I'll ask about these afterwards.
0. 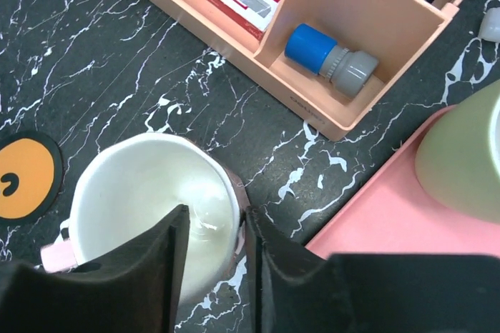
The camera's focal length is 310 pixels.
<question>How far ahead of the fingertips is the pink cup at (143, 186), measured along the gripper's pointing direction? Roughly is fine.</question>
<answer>2cm</answer>
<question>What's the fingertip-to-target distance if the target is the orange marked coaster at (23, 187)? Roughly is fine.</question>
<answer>22cm</answer>
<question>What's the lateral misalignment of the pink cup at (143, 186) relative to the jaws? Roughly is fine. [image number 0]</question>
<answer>4cm to the left</answer>
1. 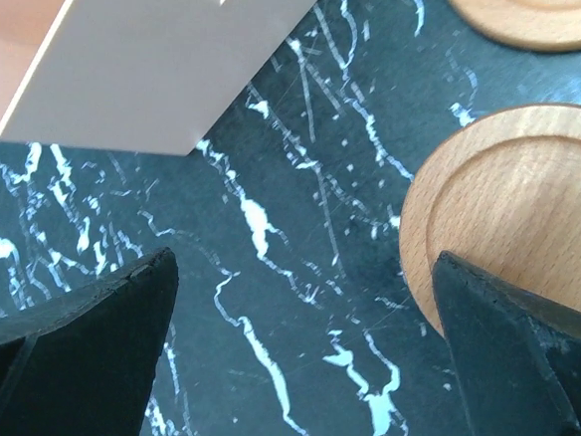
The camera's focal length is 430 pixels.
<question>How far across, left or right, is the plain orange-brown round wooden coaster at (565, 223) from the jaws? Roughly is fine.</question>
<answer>8cm to the right</answer>
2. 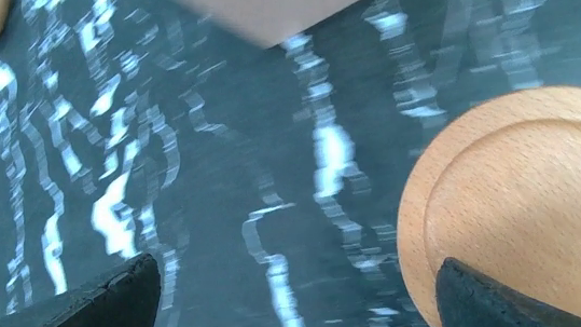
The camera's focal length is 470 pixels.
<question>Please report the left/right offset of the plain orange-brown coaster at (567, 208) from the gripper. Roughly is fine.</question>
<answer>8cm to the right</answer>
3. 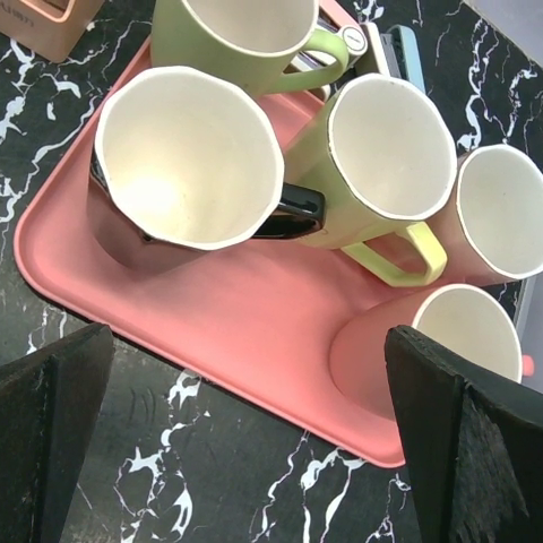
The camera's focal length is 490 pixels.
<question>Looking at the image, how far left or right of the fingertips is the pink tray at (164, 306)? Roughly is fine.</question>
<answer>6cm to the left</answer>
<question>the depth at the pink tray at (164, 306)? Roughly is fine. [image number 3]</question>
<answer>31cm</answer>
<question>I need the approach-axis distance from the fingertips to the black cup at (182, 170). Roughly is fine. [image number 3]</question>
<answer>15cm</answer>
